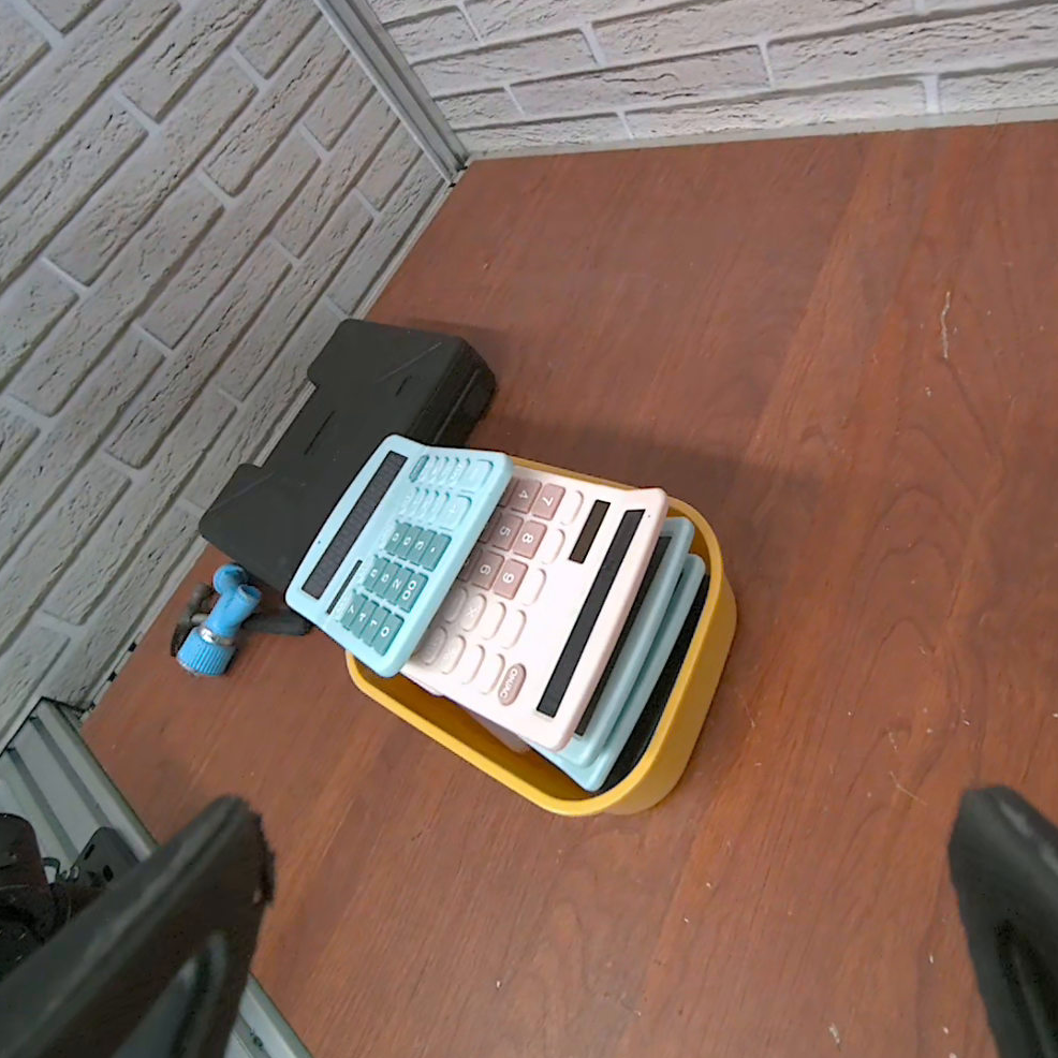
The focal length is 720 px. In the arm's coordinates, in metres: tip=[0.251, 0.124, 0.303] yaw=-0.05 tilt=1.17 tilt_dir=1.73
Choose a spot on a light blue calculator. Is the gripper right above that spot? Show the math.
Light blue calculator: pixel (400, 550)
Where the gripper would land: (920, 972)
Error right in the image ≈ -0.216 m
Error up in the image ≈ 0.173 m
Image right, in the arm's axes = (cos(yaw), sin(yaw)) = (cos(-0.05), sin(-0.05)) = (0.999, -0.050)
Image up, in the arm's axes = (-sin(yaw), cos(yaw)) = (0.050, 0.999)
Move = error right × image right + error up × image up = -0.216 × (0.999, -0.050) + 0.173 × (0.050, 0.999) = (-0.207, 0.184) m
Target = tip + move = (0.251, 0.124) + (-0.207, 0.184) = (0.044, 0.308) m
Distance to move = √((-0.207)² + 0.184²) = 0.277 m
Lined up (within 0.02 m)? 0.277 ≥ 0.02, so no
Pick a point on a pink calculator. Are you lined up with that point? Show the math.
Pink calculator: pixel (556, 604)
Where the gripper would land: (920, 972)
Error right in the image ≈ -0.124 m
Error up in the image ≈ 0.132 m
Image right, in the arm's axes = (cos(yaw), sin(yaw)) = (cos(-0.05), sin(-0.05)) = (0.999, -0.050)
Image up, in the arm's axes = (-sin(yaw), cos(yaw)) = (0.050, 0.999)
Move = error right × image right + error up × image up = -0.124 × (0.999, -0.050) + 0.132 × (0.050, 0.999) = (-0.117, 0.138) m
Target = tip + move = (0.251, 0.124) + (-0.117, 0.138) = (0.134, 0.262) m
Distance to move = √((-0.117)² + 0.138²) = 0.181 m
Lined up (within 0.02 m)? 0.181 ≥ 0.02, so no
